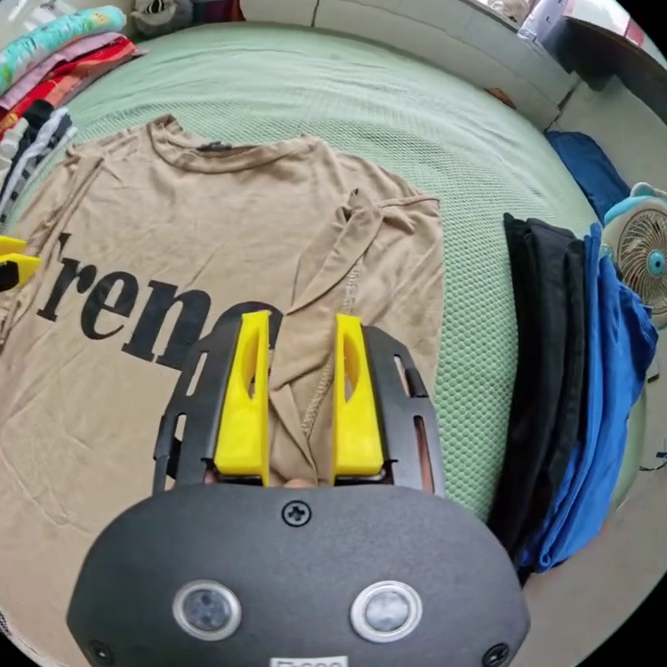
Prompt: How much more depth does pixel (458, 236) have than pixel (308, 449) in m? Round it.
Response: roughly 0.09 meters

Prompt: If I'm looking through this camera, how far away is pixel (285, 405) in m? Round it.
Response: roughly 0.15 meters

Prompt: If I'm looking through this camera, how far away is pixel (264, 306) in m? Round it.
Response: roughly 0.17 meters

